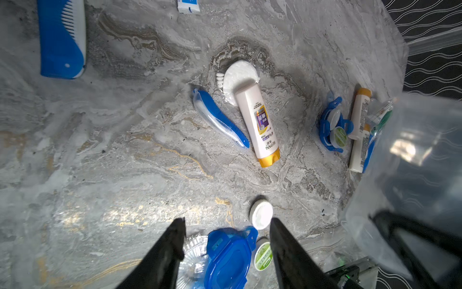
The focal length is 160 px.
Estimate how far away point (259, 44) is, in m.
0.252
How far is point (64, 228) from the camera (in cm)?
15.2
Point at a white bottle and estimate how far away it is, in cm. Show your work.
Location: (249, 99)
Edges: (245, 87), (272, 164)
Size in the image = √((272 - 245)² + (164 - 87)²) = 82 px
Physical size ≈ 11.8 cm
Depth = focal length × physical size / size in the image = 160 × 11.8 / 82 = 23.0 cm
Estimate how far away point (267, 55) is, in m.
0.262
